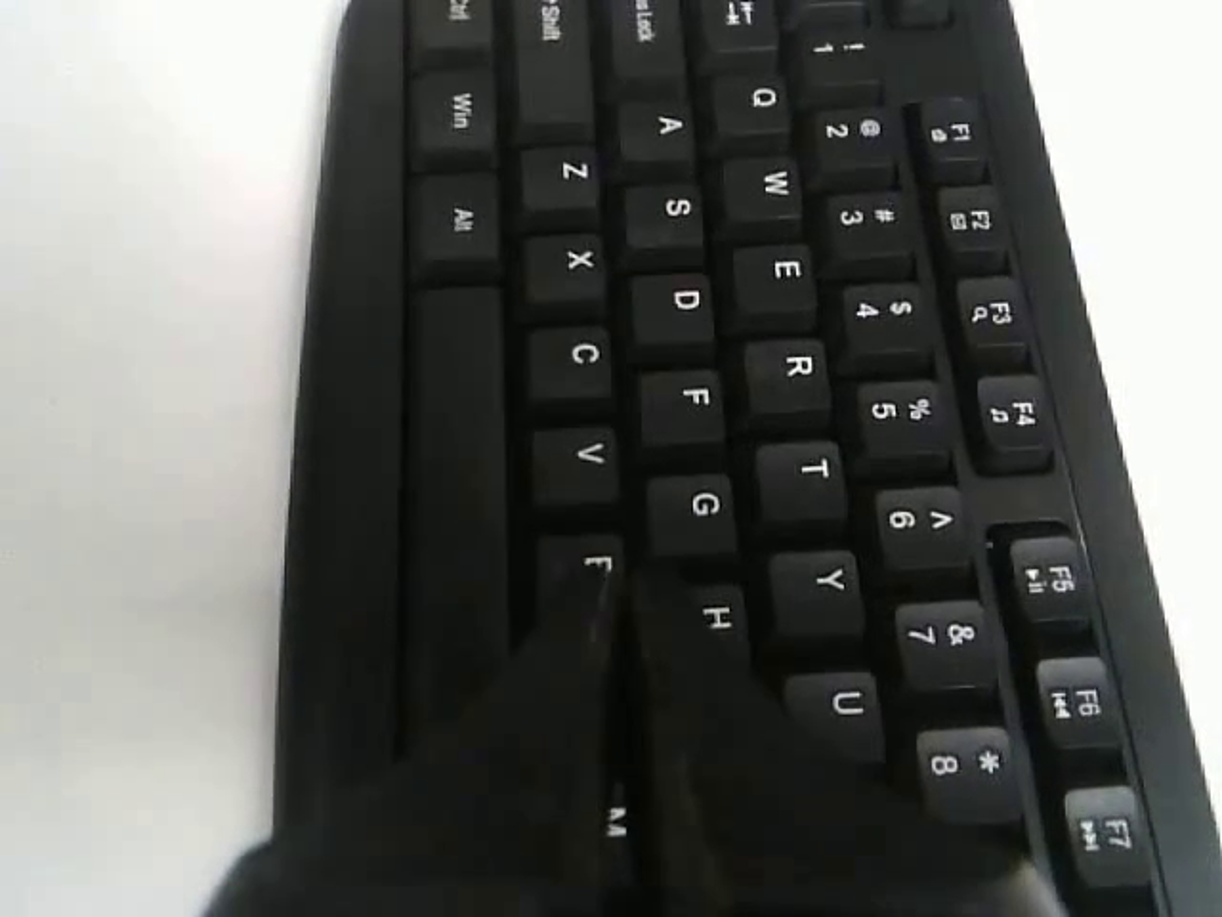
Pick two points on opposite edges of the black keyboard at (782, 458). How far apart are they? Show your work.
Physical span ≈ 14.3 cm
Edge pixels: (296, 458), (1119, 458)
Apparent span = 1119 - 296 = 823 px
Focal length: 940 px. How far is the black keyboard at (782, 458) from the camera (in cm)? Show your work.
Depth = focal length · physical span / apparent span = 940 · 14.3 / 823 = 16.3 cm
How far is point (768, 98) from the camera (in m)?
0.18
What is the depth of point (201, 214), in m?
0.20
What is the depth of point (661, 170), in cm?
18.1
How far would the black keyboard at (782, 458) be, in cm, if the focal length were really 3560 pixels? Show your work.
Depth = focal length · physical span / apparent span = 3560 · 14.3 / 823 = 61.9 cm
